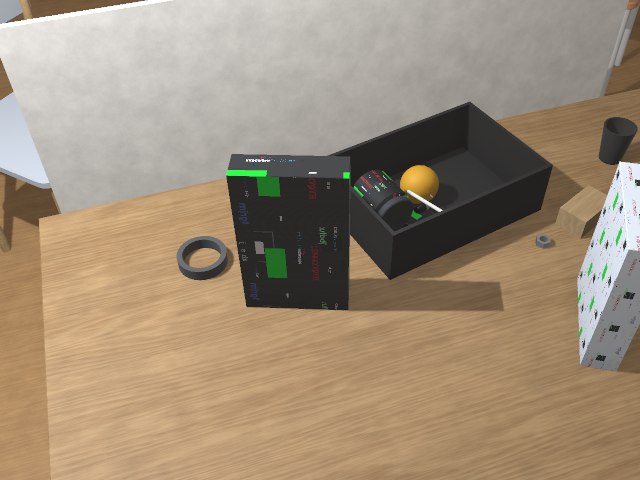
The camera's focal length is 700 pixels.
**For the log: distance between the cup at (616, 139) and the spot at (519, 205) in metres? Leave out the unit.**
0.29

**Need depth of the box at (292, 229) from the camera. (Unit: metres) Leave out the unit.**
1.14

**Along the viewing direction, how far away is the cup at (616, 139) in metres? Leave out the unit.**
1.50

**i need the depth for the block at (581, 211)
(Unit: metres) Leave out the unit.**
1.39

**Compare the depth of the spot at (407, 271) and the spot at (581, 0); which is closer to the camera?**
spot at (407, 271)

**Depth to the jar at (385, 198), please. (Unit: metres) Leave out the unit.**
1.31

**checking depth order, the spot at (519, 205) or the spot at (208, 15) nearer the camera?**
spot at (519, 205)

